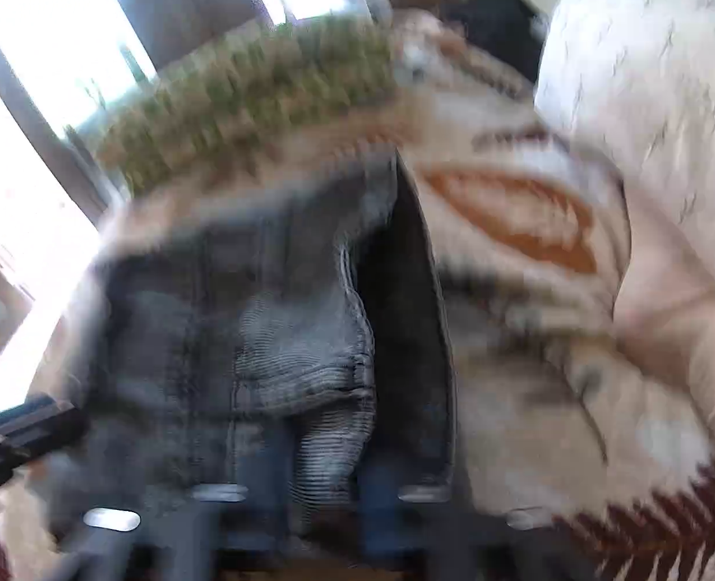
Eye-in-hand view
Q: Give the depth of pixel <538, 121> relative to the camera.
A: about 326 mm
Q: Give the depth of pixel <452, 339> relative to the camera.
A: about 193 mm
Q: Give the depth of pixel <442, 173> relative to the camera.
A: about 308 mm
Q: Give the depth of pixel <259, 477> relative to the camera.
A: about 77 mm
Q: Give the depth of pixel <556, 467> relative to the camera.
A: about 132 mm
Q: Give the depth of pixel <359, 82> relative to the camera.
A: about 458 mm
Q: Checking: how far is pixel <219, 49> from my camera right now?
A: about 386 mm
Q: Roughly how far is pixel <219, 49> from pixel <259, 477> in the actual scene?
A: about 521 mm
